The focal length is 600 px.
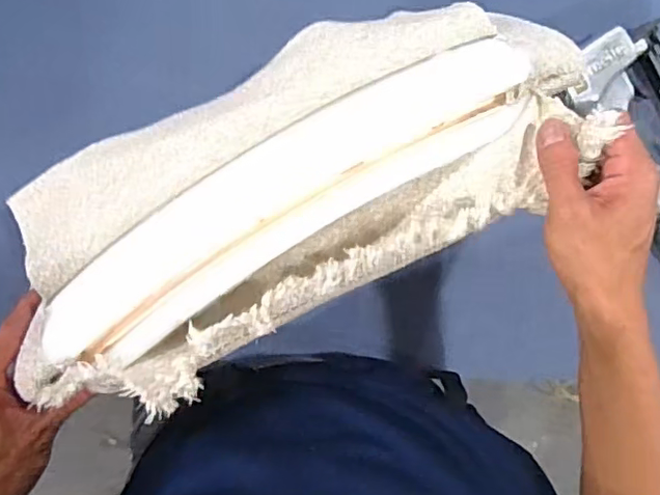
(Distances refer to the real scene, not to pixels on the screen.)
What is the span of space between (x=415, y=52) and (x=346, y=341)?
0.294 meters

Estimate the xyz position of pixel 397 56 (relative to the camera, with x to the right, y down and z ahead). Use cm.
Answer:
(4.6, -13.0, 40.8)

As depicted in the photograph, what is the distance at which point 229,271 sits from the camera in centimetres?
39.3

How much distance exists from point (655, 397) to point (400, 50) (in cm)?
27.2

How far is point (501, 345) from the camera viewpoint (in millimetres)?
584

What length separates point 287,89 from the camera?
0.404 meters

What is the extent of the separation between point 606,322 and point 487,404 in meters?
0.264

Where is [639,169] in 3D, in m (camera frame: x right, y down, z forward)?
(0.180, -0.045, 0.344)

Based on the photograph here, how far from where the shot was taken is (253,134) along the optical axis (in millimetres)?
405

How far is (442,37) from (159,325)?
271 mm

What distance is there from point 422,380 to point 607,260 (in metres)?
0.218

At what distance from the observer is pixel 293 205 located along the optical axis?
39.4 centimetres

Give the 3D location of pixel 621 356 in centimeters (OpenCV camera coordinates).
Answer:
(17.1, 6.4, 34.6)

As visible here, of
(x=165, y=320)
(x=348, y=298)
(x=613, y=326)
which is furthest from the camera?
(x=348, y=298)

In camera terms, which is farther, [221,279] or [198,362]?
[221,279]

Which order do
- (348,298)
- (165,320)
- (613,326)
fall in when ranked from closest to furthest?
1. (613,326)
2. (165,320)
3. (348,298)

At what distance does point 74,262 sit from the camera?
1.350ft

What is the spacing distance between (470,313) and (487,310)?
16mm

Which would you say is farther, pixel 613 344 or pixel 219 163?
pixel 219 163

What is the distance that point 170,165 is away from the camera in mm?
405

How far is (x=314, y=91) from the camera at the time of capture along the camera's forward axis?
15.89 inches

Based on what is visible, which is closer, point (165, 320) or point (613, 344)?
point (613, 344)

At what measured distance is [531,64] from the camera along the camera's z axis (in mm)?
381
